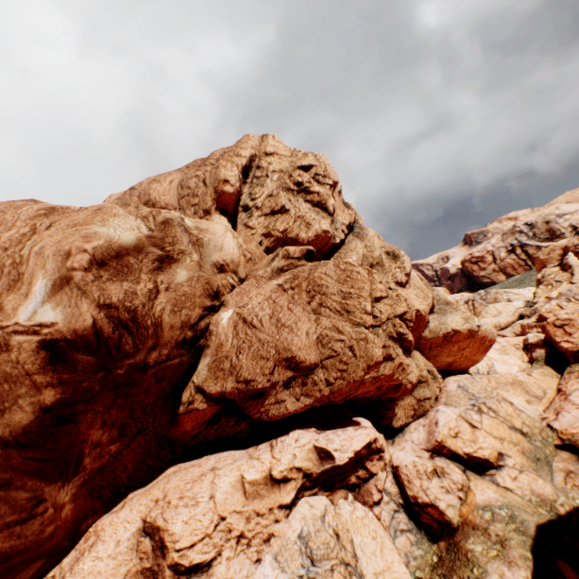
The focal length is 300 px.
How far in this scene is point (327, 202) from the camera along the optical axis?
76.1ft

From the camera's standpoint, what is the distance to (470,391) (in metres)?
21.6

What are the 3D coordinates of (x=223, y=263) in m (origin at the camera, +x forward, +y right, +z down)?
(18.87, -4.15, -1.61)

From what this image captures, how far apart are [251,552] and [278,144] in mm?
26956

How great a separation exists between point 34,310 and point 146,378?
5.22 metres

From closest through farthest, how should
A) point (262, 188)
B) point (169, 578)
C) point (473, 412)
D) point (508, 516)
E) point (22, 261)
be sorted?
1. point (22, 261)
2. point (169, 578)
3. point (508, 516)
4. point (473, 412)
5. point (262, 188)

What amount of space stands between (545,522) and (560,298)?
26106mm

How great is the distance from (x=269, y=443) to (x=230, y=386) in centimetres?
420

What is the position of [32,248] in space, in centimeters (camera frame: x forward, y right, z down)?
(1045, -896, -143)

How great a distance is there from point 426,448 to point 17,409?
21.1 meters

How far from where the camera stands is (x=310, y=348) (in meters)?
16.3

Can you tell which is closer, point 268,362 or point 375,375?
point 268,362

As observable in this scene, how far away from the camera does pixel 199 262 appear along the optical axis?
16512mm

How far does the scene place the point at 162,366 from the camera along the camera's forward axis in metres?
13.9

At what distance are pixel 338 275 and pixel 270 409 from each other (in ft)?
28.4

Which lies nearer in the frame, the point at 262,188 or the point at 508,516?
the point at 508,516

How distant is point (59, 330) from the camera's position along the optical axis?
33.0 feet

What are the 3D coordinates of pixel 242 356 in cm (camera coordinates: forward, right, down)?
(1555, -245, 345)

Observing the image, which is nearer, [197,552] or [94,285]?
[94,285]

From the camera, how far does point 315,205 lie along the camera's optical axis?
917 inches

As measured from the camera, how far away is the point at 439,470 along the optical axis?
17918mm

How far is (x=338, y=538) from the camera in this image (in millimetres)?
14667

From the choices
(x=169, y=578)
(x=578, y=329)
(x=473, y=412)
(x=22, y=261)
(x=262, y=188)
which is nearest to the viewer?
(x=22, y=261)
